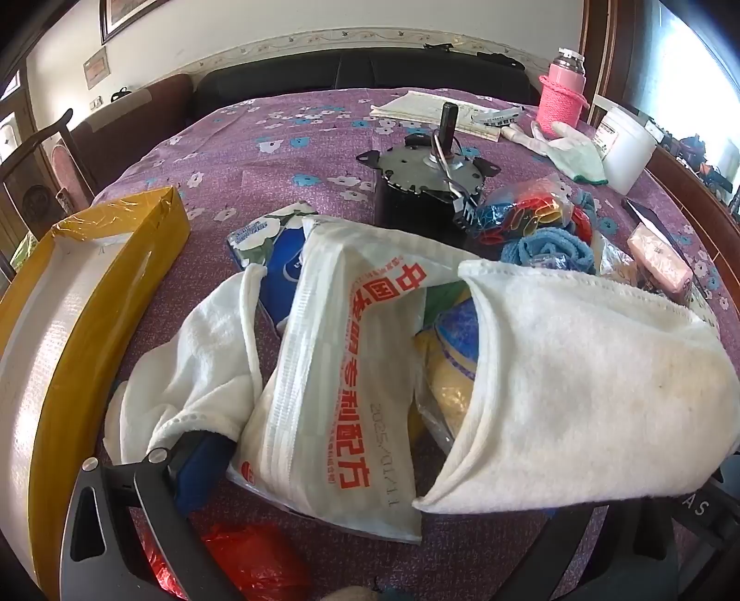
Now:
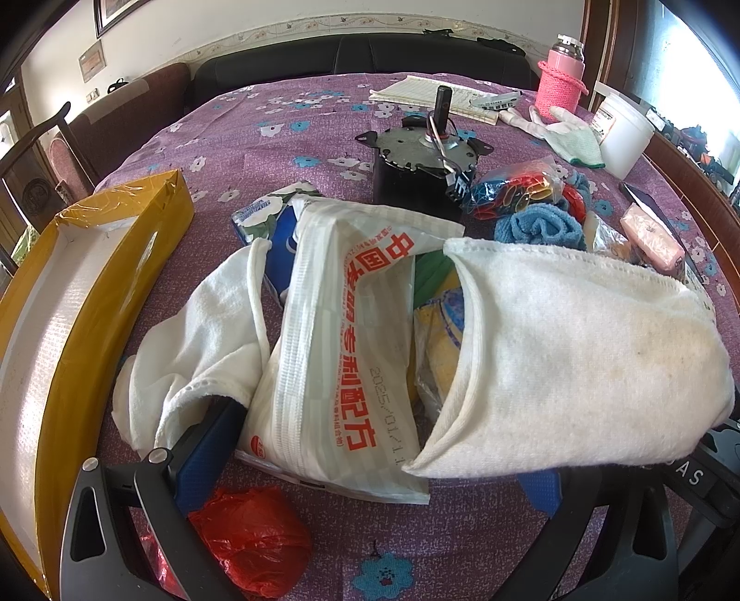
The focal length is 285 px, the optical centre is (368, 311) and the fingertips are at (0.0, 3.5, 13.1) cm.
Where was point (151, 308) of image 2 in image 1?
[144, 331]
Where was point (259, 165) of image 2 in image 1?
[257, 183]
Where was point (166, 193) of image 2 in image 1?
[161, 212]
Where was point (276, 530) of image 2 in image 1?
[273, 571]
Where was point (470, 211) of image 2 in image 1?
[476, 236]
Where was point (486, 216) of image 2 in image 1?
[493, 240]
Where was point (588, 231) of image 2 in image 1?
[596, 254]
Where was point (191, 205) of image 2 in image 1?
[187, 224]
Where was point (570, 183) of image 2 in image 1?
[577, 203]
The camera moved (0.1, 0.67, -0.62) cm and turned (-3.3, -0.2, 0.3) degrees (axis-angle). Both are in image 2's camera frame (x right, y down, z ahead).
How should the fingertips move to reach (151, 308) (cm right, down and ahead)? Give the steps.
In image 1: (144, 331)
Lens distortion: too large to triangulate
Depth ≈ 13.9 cm
Right of the camera ≈ -13.5 cm
Down from the camera ≈ -0.2 cm
Offset = (right, down, depth) - fingertips = (-13.5, -0.2, 13.9) - (0.0, 3.5, 13.1) = (-13.5, -3.7, 0.8) cm
Is that point where the fingertips would close? no
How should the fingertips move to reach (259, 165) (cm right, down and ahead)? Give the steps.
In image 1: (257, 183)
Lens distortion: too large to triangulate
Depth ≈ 21.3 cm
Right of the camera ≈ -9.6 cm
Down from the camera ≈ -12.8 cm
Offset = (right, down, depth) - fingertips = (-9.6, -12.8, 21.3) - (0.0, 3.5, 13.1) = (-9.6, -16.3, 8.2) cm
Is that point where the fingertips would close? no
